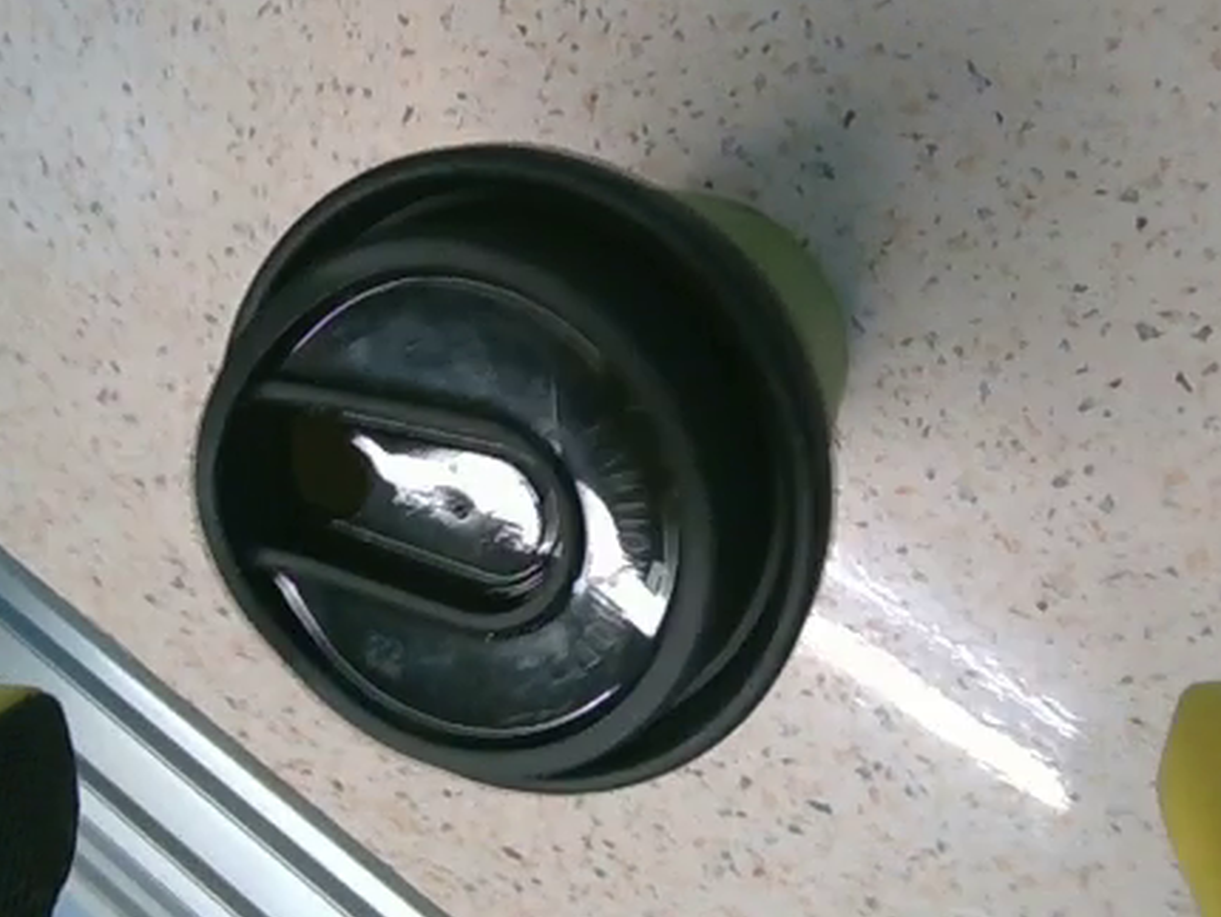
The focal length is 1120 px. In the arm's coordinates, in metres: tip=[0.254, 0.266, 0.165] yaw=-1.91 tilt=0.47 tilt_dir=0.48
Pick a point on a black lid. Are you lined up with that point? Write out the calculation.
Black lid: pixel (489, 464)
Going straight down, the gripper lands at: (715, 591)
Error right in the image ≈ -0.027 m
Error up in the image ≈ 0.013 m
Image right, in the arm's axes = (cos(yaw), sin(yaw)) = (cos(-1.91), sin(-1.91)) = (-0.333, -0.943)
Image up, in the arm's axes = (-sin(yaw), cos(yaw)) = (0.943, -0.333)
Move = error right * image right + error up * image up = -0.027 * (-0.333, -0.943) + 0.013 * (0.943, -0.333) = (0.021, 0.021) m
New position = tip + move = (0.254, 0.266) + (0.021, 0.021) = (0.275, 0.287) m
Distance to move = sqrt(0.021^2 + 0.021^2) = 0.030 m
Lined up (within 0.02 m)? 0.030 >= 0.02, so no
